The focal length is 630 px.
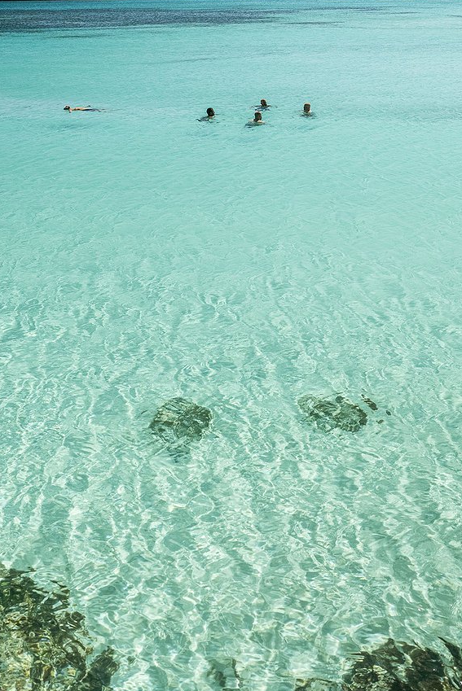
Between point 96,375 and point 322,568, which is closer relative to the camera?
point 322,568

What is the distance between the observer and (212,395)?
770 centimetres

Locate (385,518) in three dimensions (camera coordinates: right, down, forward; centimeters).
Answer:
(142, 159, 588)

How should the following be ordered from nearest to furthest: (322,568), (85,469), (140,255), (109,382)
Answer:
(322,568) → (85,469) → (109,382) → (140,255)

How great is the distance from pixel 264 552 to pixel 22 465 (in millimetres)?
2764

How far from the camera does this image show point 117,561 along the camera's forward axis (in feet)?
18.3

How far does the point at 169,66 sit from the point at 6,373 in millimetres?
31059

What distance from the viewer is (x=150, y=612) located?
5.12 metres

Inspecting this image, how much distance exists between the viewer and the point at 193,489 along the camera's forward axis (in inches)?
248

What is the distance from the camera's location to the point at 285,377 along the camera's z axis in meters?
7.97

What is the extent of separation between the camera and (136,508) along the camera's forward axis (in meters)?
6.11

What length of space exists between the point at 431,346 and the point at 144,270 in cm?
503

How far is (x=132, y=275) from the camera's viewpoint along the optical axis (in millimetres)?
10775

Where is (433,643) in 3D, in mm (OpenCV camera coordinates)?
(1477, 2177, 4723)

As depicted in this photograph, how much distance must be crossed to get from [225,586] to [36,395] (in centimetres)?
367

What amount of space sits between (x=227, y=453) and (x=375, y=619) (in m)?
2.34

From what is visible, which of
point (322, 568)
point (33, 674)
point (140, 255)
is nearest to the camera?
point (33, 674)

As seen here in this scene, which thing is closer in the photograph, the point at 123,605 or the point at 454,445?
the point at 123,605

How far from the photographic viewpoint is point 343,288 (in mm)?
10129

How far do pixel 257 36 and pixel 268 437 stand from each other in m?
52.0

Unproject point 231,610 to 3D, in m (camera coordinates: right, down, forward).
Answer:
(0.01, 2.10, 5.10)

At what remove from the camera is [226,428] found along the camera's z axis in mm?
7125

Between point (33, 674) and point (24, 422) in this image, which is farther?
point (24, 422)
